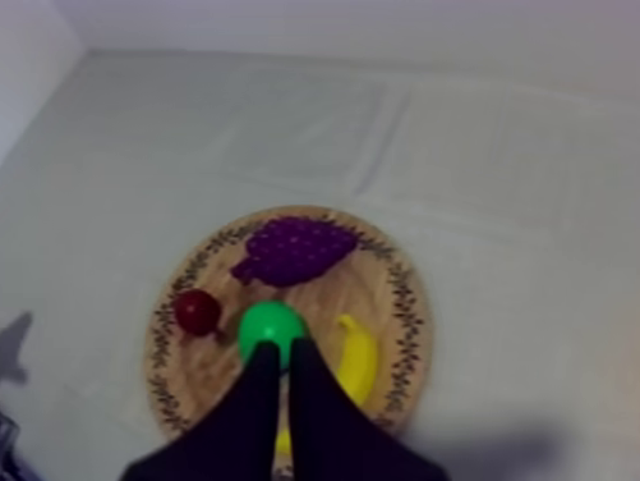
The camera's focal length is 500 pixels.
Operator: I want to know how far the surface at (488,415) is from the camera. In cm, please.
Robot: 40.4
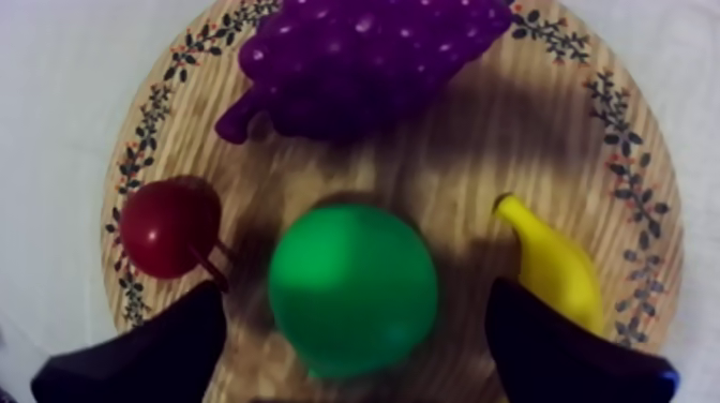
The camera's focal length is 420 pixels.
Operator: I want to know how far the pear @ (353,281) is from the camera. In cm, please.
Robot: 13.4
